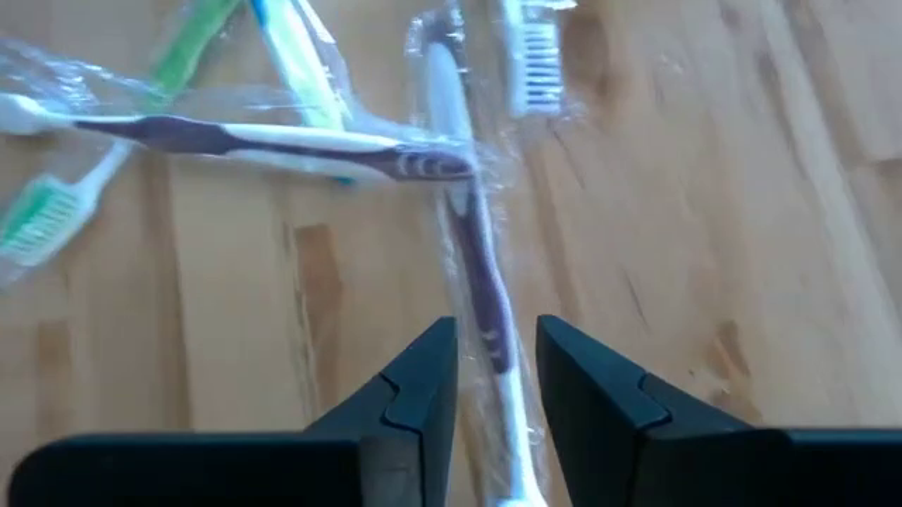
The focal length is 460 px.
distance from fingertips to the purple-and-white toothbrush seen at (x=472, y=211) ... 4.8 centimeters
